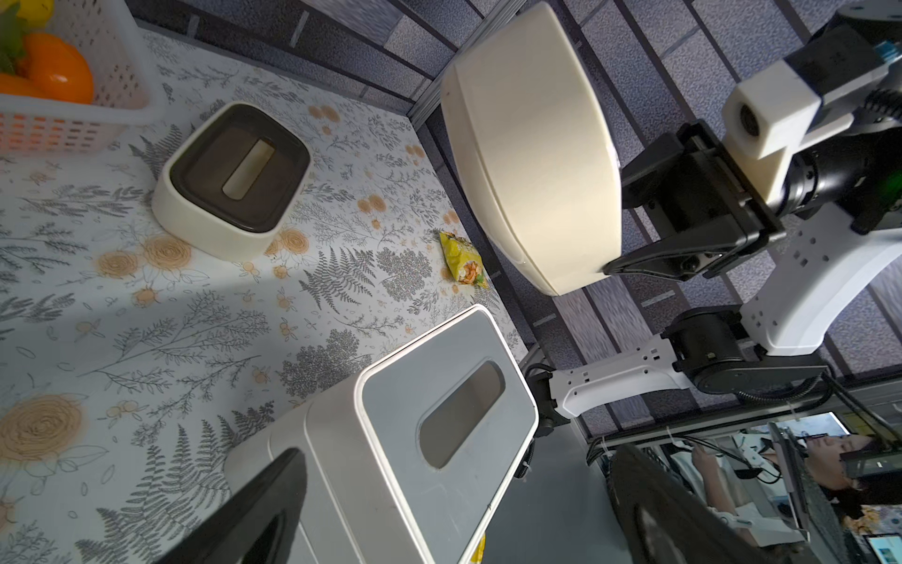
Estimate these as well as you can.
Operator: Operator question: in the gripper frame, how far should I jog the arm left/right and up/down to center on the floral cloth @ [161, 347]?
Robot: left: 288 mm, down: 107 mm
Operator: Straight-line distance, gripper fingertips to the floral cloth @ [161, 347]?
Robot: 360 mm
